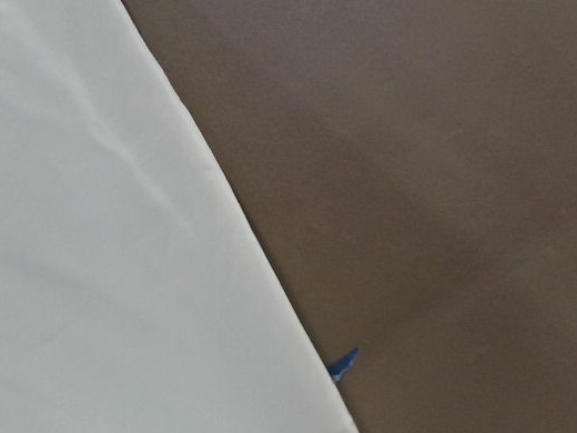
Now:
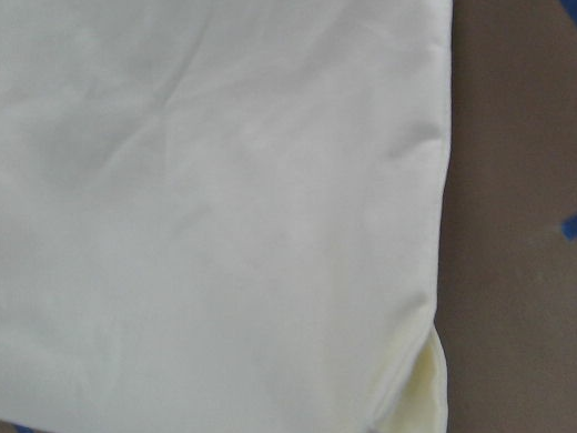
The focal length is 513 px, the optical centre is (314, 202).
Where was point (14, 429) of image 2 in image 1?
out of view
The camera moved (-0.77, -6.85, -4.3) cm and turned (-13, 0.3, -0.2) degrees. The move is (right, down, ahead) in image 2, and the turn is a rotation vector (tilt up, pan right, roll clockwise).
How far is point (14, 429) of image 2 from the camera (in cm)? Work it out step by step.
Match in image 1: out of view, so can't triangulate
Estimated depth ≈ 31.5 cm
